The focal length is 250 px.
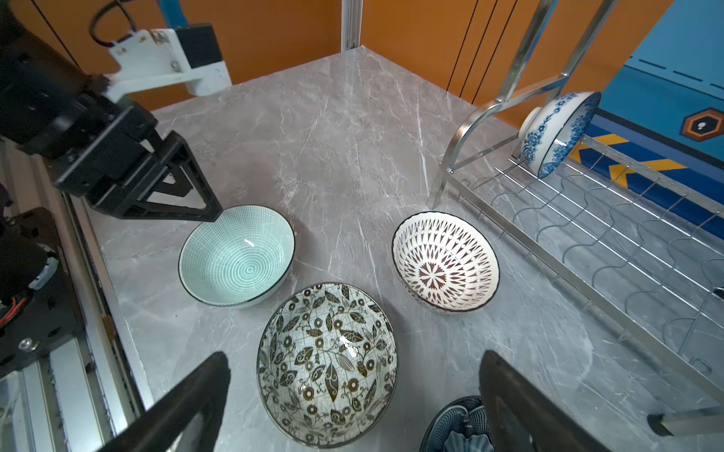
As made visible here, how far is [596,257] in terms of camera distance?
36.5 cm

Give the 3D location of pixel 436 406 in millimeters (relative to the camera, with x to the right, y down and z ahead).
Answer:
(80, 168, 245)

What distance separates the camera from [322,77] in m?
0.62

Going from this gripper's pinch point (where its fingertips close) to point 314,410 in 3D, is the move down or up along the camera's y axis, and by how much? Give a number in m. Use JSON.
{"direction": "down", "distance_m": 0.104}

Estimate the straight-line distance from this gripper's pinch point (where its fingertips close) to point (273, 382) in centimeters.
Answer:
15.7

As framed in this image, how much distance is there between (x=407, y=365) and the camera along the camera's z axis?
26.5cm

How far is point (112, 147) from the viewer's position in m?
0.17

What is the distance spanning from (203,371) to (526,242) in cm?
30.9

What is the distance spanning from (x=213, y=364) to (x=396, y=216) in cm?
32.3

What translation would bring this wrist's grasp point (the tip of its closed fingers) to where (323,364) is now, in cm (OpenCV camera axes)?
(-3.1, 8.3, 15.8)

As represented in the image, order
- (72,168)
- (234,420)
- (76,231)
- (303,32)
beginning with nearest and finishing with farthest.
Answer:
(72,168)
(234,420)
(76,231)
(303,32)

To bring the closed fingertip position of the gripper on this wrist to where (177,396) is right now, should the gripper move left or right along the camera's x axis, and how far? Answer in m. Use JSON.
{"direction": "left", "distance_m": 0.049}

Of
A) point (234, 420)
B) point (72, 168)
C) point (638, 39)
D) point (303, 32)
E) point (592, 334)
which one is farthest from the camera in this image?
point (303, 32)

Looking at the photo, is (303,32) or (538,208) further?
(303,32)

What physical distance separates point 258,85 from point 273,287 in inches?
19.59

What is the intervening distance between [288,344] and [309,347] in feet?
0.07

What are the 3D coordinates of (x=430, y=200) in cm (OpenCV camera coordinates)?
(11.7, -2.9, 39.1)

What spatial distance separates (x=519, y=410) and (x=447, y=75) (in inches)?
27.64

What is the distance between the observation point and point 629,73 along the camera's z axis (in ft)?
1.37

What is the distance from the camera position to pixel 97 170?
16.6 cm

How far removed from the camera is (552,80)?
0.37 m

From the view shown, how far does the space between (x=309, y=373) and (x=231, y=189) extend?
0.27 m

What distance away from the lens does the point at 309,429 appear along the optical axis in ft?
0.64

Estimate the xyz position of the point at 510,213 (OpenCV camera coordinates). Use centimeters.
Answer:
(24.8, -1.2, 40.4)

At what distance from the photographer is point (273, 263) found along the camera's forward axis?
0.30m

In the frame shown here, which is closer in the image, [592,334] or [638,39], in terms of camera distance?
[592,334]

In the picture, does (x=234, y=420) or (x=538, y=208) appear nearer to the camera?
(x=234, y=420)
